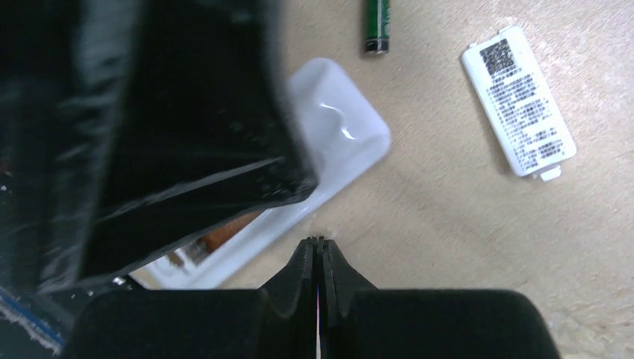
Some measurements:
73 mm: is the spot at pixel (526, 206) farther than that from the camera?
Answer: Yes.
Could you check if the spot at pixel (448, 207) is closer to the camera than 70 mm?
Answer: No.
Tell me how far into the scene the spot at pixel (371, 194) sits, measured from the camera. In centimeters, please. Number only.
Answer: 15.0
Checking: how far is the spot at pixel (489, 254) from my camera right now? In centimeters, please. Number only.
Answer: 14.7
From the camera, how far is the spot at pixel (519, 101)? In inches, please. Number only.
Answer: 5.0
